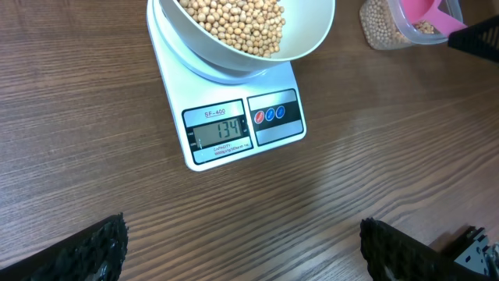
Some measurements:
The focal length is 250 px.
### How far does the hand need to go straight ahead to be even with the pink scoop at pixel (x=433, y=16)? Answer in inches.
The axial distance from the jaws to the pink scoop at pixel (x=433, y=16) is 12 inches.

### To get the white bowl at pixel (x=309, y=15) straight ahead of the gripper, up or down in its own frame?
In the end effector's frame, the vertical direction toward the white bowl at pixel (x=309, y=15) is up.

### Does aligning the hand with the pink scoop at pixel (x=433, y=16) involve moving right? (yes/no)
Yes

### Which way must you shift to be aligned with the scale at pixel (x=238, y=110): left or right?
The side of the gripper that the scale at pixel (x=238, y=110) is on is the left.

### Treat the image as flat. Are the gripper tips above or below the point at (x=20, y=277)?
The gripper tips appear above the point at (x=20, y=277) in the image.

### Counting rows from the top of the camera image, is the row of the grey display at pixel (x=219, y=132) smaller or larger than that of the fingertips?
The row number is smaller for the grey display at pixel (x=219, y=132).

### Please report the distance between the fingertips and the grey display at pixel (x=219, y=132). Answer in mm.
Right now, the grey display at pixel (x=219, y=132) is 173 millimeters from the gripper tips.

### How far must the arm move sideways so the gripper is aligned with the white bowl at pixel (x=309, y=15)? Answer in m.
Measured left/right from the fingertips, the white bowl at pixel (x=309, y=15) sits 0.06 meters to the right.

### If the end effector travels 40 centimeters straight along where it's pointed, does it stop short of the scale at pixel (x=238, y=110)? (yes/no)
No

